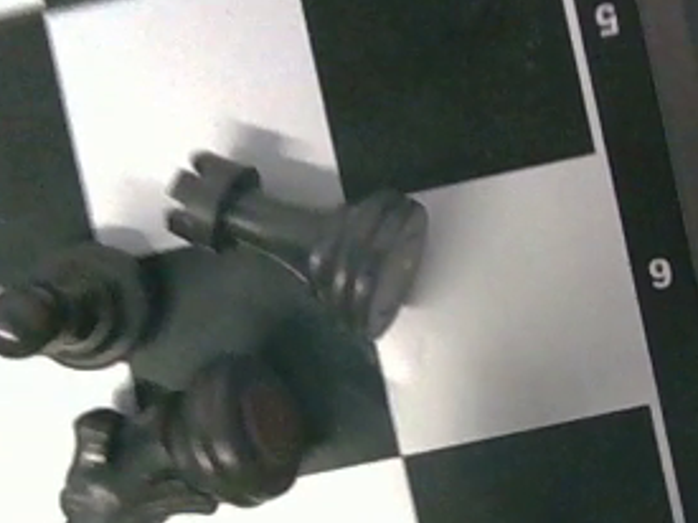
**At what distance from the camera does the point at 389,440 appear? Measure in cm. Roughly is fine.**
The camera is 12 centimetres from the point at 389,440.

**depth of the point at 404,247
Measure in cm. Roughly is fine.**
Looks like 11 centimetres.

**I'd like to know the distance between the point at 105,392 and the point at 389,440. Measure in cm. Roughly is fine.**
About 4 centimetres, straight-line.

